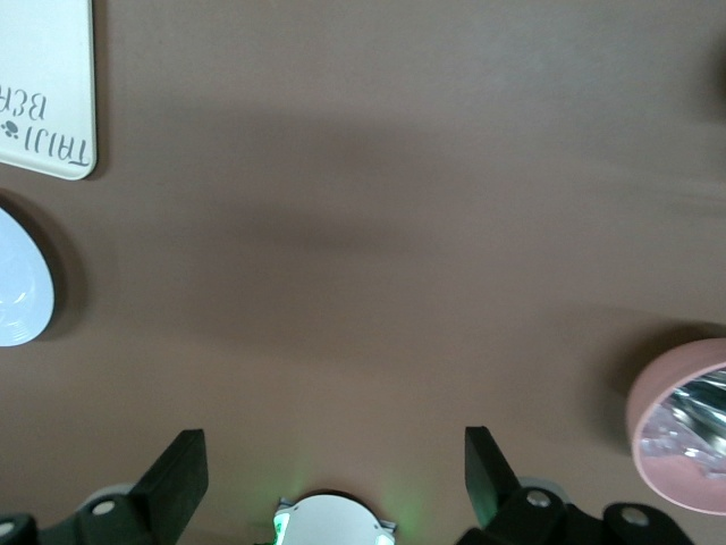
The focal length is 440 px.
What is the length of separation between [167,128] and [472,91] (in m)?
0.32

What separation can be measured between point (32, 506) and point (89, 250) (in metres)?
0.55

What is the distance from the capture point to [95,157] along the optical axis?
49.3 centimetres

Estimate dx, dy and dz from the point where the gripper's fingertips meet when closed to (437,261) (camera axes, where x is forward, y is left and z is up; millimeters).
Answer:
(328, -91, 74)

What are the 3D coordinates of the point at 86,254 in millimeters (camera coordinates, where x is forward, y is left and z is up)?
(554, 355, 25)

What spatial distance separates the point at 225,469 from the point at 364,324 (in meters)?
0.35

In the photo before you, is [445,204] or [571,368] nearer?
[445,204]

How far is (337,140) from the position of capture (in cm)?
45.6

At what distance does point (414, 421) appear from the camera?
582mm

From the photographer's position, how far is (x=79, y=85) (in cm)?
46.8

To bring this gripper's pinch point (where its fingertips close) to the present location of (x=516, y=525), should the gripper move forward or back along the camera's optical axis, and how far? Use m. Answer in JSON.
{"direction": "back", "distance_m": 0.069}

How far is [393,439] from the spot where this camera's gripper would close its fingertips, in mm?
468

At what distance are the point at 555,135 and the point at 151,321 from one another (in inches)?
20.93

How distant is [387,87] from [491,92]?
3.96 inches

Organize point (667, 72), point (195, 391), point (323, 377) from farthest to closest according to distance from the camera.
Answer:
point (195, 391) > point (323, 377) > point (667, 72)

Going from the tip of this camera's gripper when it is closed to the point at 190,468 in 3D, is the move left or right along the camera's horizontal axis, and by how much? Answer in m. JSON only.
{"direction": "left", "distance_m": 0.043}

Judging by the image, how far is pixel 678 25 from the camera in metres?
0.38

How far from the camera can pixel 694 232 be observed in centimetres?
44.2

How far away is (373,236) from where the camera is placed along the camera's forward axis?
1.611 feet

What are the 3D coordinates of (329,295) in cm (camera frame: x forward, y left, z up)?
(52.7, 4.3, -2.6)

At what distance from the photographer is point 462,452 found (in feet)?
1.94

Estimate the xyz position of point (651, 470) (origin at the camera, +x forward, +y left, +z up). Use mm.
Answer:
(481, -316, -217)

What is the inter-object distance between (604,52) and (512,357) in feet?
1.08

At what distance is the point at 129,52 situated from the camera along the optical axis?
451 mm

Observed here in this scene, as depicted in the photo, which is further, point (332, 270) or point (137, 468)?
point (137, 468)

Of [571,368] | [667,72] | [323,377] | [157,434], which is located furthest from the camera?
[157,434]

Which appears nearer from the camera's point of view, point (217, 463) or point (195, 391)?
point (195, 391)
